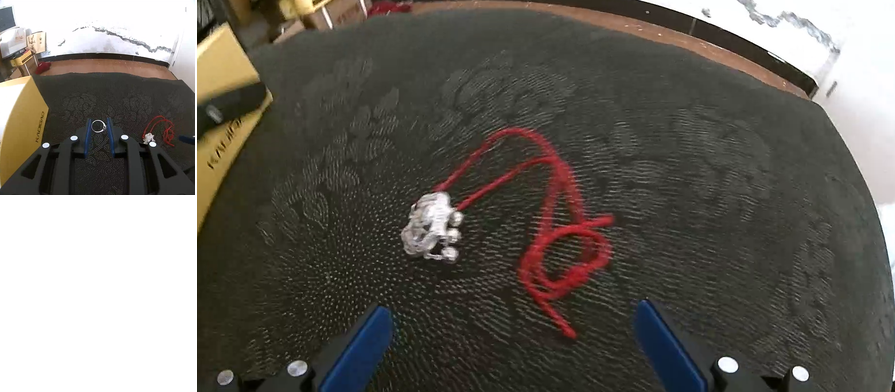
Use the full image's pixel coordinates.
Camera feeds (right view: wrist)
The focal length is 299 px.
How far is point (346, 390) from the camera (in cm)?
6.8
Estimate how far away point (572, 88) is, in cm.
19.2
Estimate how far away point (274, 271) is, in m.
0.139
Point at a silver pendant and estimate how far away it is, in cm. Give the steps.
Position in the image: (433, 227)
Endpoints: (426, 259), (440, 191)
Apparent size = √((440 − 426)² + (259 − 191)²) = 69 px
Actual size ≈ 3.3 cm
Distance from the camera = focal length × actual size ÷ apparent size = 299 × 3.3 ÷ 69 = 14.3 cm
